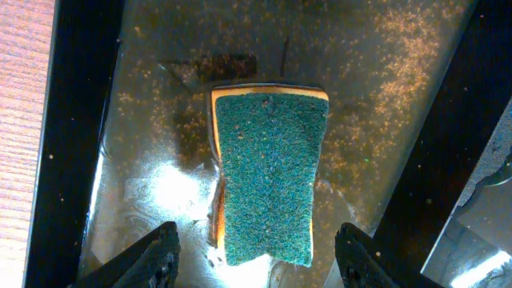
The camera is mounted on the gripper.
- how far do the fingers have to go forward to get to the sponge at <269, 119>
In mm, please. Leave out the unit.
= 38
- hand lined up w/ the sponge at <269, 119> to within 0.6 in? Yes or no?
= no
